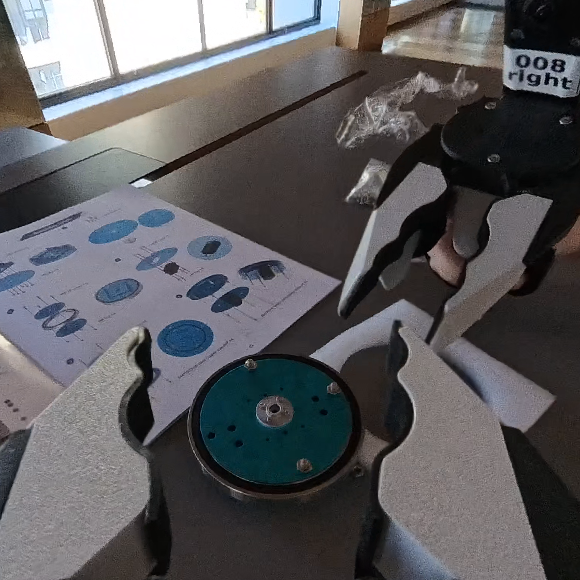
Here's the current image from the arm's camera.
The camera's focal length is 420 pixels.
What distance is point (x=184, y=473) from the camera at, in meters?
Looks like 0.211 m.
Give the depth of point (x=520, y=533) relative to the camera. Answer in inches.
Roughly 2.5 in from the viewpoint.
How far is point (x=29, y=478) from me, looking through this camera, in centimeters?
Approximately 7.0 cm.
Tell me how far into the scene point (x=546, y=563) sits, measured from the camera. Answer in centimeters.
I'd say 5.8 cm.
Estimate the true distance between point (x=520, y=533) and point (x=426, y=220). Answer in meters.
I get 0.205 m.
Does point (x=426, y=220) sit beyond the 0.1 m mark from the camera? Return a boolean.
True
